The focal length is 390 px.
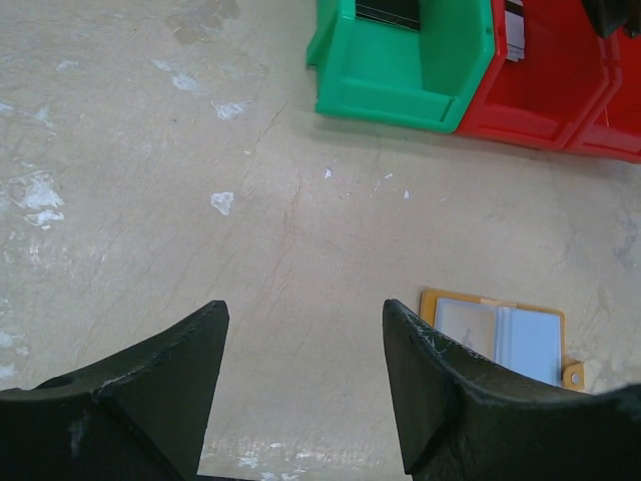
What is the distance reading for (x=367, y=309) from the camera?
0.303 metres

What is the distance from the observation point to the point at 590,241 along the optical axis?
397mm

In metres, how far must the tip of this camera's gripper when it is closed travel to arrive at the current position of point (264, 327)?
0.136

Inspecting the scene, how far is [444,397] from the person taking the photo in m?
0.076

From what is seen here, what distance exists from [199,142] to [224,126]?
0.88 inches

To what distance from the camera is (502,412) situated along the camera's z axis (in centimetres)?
5.2

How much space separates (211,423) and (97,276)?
12.0 cm

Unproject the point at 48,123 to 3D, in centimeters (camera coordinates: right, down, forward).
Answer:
(-17.7, -7.7, 24.6)

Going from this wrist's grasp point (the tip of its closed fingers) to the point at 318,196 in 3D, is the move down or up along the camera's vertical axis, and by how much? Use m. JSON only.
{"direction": "up", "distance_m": 0.061}

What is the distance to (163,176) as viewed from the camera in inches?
10.45

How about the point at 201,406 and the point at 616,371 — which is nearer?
the point at 201,406

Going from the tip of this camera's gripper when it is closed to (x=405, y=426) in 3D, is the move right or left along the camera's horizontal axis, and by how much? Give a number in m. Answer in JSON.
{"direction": "right", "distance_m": 0.031}

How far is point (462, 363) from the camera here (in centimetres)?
8.6

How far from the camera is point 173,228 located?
26.3 cm

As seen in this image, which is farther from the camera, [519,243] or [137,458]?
[519,243]

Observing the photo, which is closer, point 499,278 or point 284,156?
point 284,156

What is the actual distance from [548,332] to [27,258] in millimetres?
404

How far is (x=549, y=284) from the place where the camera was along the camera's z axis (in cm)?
37.0

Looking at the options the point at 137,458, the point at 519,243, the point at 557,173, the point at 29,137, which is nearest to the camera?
the point at 137,458

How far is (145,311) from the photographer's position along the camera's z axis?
25.1 centimetres

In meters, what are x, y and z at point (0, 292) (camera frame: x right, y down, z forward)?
(-0.191, 0.028, 0.226)

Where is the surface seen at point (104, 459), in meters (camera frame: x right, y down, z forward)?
(-0.036, 0.035, 0.063)

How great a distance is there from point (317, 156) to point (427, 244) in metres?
0.117

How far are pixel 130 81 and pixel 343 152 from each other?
6.34 inches

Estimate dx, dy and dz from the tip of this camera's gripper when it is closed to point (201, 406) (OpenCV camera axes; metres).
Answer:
(-0.029, 0.023, -0.033)

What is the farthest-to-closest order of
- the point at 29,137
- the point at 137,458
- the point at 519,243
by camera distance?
the point at 519,243 > the point at 29,137 > the point at 137,458

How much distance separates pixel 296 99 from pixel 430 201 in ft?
0.460
